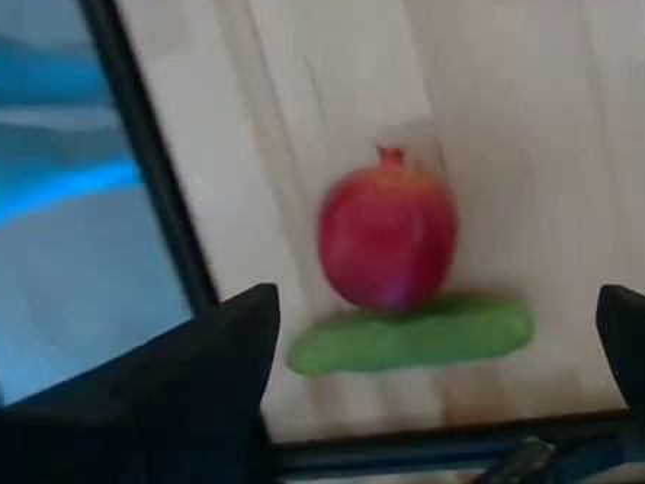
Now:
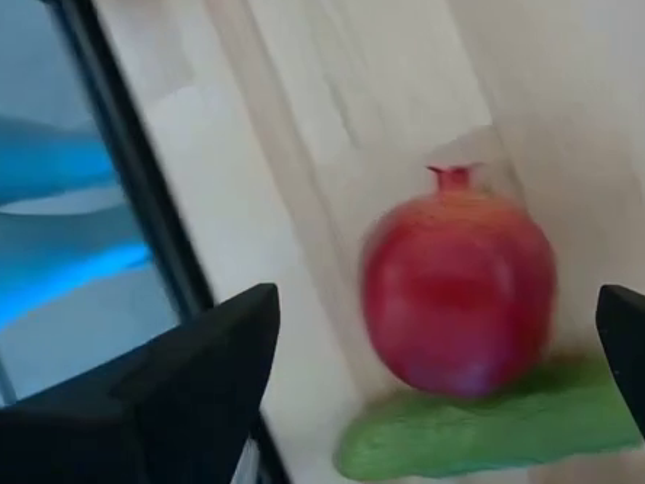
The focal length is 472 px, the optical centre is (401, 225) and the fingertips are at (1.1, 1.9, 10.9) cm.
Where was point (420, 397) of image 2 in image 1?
[355, 314]
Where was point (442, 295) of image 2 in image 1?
[378, 241]
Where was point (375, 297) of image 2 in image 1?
[328, 237]
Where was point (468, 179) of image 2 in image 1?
[403, 159]
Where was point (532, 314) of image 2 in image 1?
[437, 258]
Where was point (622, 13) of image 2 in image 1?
[533, 42]
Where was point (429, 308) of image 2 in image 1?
[368, 249]
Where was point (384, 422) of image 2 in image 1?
[325, 331]
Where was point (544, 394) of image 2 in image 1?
[444, 316]
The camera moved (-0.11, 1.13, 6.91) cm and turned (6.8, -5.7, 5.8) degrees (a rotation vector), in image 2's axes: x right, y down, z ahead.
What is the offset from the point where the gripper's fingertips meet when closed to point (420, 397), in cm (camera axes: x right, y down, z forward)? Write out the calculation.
Match in image 1: (355, 314)
Lens distortion: small
With the camera's turn undone = (355, 314) rotated by (-6.8, 5.7, -5.8) degrees = (414, 375)
Parallax in y = 375 − 397 = -22 px
Pixels from centre = 375 − 225 = 150 px
Depth = (focal length × move down − pixels from centre × move ahead) / parallax = (472 × 1.13 − 150 × 6.91) / (-22) = (533.36 − 1036.5) / (-22) = -503.14 / (-22) = 22.9 cm
Right of the camera = (x − centre x) × depth / focal length = (420 − 401) × 22.9 / 472 = 0.9 cm
Down from the camera = (y − centre y) × depth / focal length = (397 − 225) × 22.9 / 472 = 8.3 cm
From the fingertips = (right, down, depth) − fingertips = (0.9, 8.3, 22.9) − (1.1, 1.9, 10.9) = (-0.2, 6.4, 12.0) cm
Between the fingers? no
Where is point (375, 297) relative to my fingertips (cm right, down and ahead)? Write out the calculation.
Match in image 1: (328, 237)
Lens distortion: small
With the camera's turn undone = (328, 237) rotated by (-6.8, 5.7, -5.8) degrees = (379, 298)
Parallax in x = 379 − 375 = 4 px, too small to triangulate
Estimated depth ≈ 17.3 cm
Right of the camera = (x − centre x) × depth / focal length = (375 − 401) × 17.3 / 472 = -1.0 cm
Down from the camera = (y − centre y) × depth / focal length = (297 − 225) × 17.3 / 472 = 2.6 cm
From the fingertips = (right, down, depth) − fingertips = (-1.0, 2.6, 17.3) − (1.1, 1.9, 10.9) = (-2.1, 0.7, 6.4) cm
Between the fingers? no
